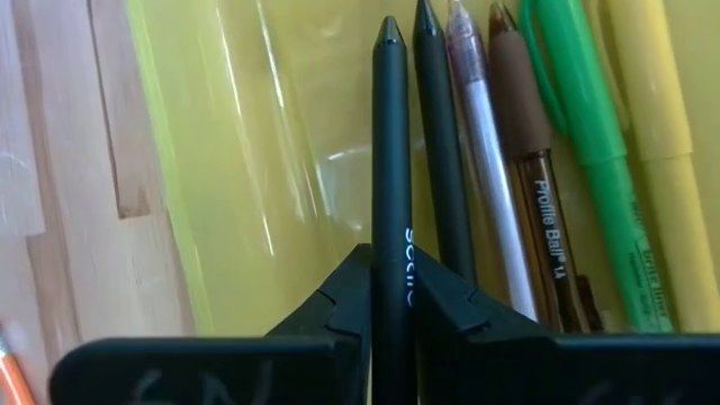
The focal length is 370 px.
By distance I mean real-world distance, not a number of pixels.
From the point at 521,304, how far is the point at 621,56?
0.074 meters

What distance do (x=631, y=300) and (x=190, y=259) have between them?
0.150 m

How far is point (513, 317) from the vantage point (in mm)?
65

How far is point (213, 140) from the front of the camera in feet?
0.469

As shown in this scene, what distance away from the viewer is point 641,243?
0.097m

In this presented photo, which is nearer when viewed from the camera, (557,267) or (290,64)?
(557,267)

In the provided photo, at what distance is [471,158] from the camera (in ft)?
0.358

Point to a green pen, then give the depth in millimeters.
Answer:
(591,158), 100 millimeters

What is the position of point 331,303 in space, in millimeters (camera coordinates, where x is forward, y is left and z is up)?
(69, 5, -19)

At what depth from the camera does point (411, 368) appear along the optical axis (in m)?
0.079

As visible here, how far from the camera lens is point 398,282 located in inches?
3.24

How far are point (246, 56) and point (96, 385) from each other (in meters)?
0.127

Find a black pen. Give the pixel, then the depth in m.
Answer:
[444,145], 0.105 m

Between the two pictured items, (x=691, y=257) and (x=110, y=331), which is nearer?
(x=691, y=257)

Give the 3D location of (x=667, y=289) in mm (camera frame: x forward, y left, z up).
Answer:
(98, -83, -24)

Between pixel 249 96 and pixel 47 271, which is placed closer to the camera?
pixel 249 96

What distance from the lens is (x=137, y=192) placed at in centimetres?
15.3

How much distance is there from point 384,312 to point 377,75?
0.200 ft

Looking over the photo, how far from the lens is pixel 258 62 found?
13.7 centimetres
